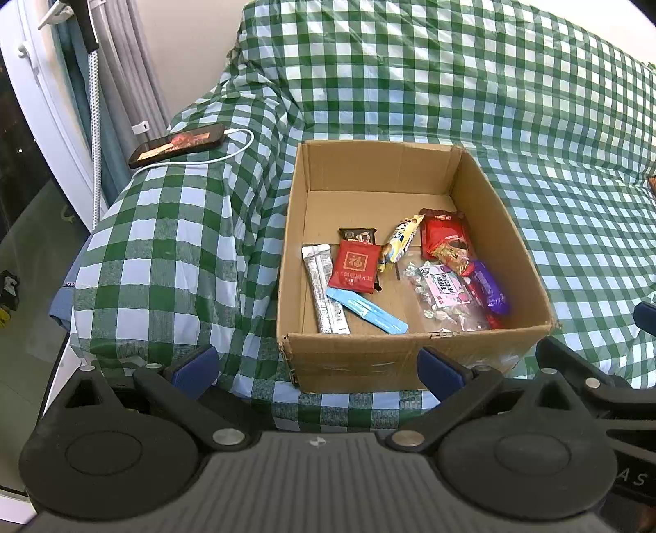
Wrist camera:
The brown cardboard box seen at <409, 357> — depth?
around 27.4 cm
If you measured straight from the brown cardboard box seen at <409, 357> to the spot at <347, 288> with a ruler, what would you get?
around 13.2 cm
distance camera the spot at <495, 304>
around 32.9 cm
